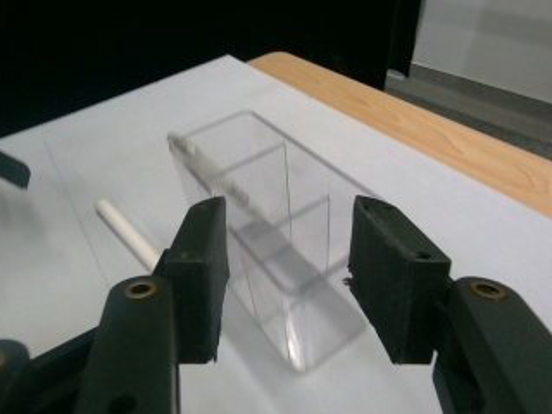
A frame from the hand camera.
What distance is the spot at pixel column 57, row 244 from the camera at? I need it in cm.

About 31.7 cm.

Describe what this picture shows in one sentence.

A black gripper is positioned over a clear divided container on a white-covered table, with white stick-like objects nearby.

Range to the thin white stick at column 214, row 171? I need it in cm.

About 21.0 cm.

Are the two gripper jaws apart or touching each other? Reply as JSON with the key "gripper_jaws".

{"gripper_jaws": "apart"}

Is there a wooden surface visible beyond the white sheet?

Yes, there is.

